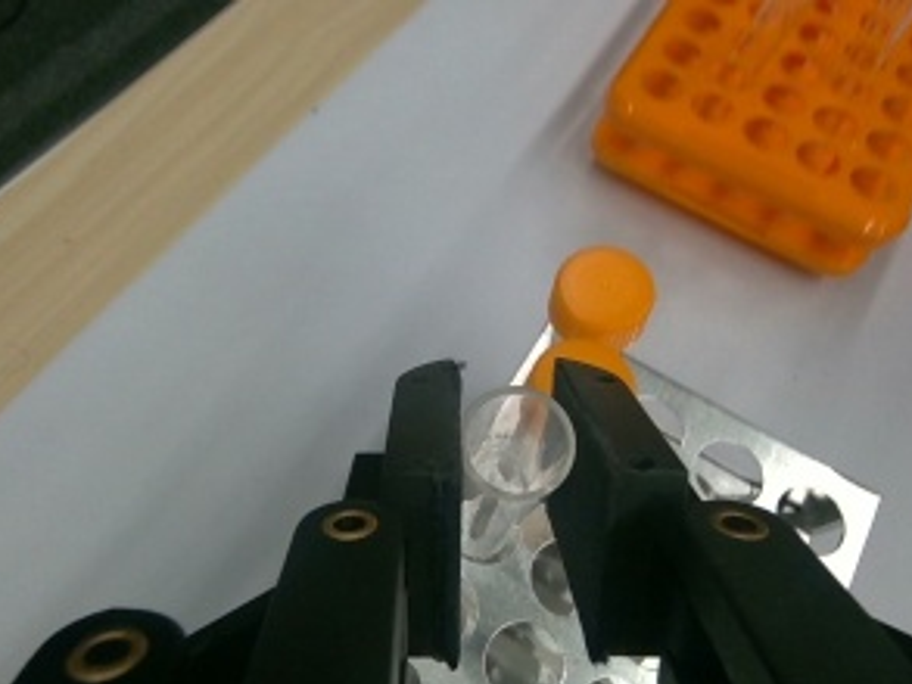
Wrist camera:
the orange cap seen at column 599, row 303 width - 2.0 cm
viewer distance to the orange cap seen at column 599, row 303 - 13.8 cm
